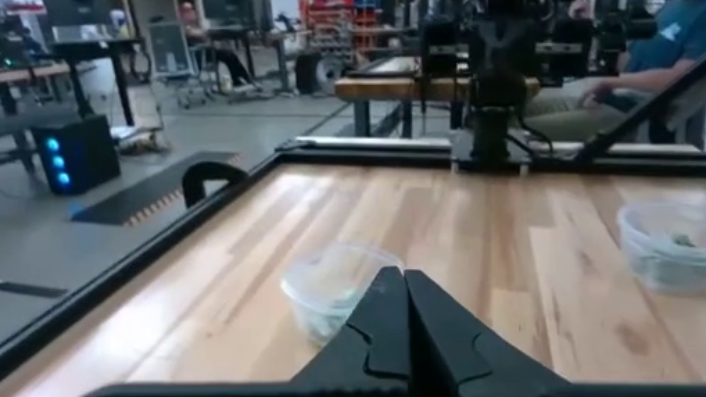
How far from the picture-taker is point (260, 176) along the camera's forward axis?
2.464 feet

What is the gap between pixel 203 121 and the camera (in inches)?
189.31

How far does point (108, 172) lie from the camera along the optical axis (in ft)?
11.691

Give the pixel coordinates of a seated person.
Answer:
(670, 32)

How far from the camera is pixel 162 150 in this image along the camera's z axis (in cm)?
402.4

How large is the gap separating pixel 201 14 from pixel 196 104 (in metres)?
0.997

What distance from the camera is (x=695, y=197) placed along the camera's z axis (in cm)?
58.6

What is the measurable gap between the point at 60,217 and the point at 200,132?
1.650m

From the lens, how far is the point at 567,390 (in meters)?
0.035

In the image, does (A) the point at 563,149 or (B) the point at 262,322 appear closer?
(B) the point at 262,322

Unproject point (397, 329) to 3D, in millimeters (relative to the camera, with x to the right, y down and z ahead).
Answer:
(7, 22, 73)

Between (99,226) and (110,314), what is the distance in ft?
8.873

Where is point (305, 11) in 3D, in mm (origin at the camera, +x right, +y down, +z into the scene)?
(-496, -1981, 4865)

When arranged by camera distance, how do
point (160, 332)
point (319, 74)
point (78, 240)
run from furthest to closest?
1. point (319, 74)
2. point (78, 240)
3. point (160, 332)

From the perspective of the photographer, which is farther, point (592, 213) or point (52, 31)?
point (52, 31)

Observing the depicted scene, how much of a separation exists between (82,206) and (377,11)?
327.3 centimetres

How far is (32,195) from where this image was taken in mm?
3403

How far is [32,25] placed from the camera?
3.493 meters
